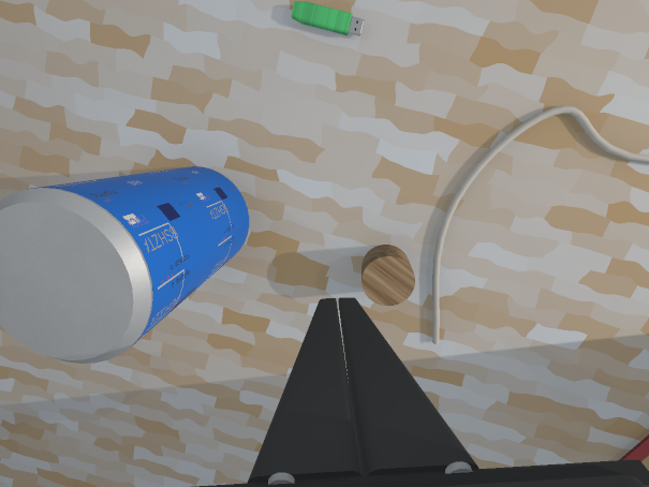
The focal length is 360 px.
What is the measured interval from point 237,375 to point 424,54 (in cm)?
24.9

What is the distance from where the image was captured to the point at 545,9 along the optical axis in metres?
0.190

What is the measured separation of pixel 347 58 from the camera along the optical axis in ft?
0.676

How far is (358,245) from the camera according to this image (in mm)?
235

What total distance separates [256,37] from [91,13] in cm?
10.0

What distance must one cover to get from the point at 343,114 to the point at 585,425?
0.886 ft

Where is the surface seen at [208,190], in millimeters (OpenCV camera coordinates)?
(-62, -28, 191)

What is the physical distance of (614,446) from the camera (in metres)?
0.256

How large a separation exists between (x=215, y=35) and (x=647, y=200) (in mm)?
270

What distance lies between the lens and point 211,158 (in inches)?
9.02

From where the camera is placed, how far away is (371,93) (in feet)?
0.688

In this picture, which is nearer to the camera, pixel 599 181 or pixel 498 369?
pixel 599 181

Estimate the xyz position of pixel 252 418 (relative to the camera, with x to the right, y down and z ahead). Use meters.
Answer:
(-0.056, 0.137, 0.281)

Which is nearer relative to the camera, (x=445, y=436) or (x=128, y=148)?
(x=445, y=436)

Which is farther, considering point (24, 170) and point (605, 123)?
point (24, 170)

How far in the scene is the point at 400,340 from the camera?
0.821 feet

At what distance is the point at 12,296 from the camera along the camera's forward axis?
126 mm
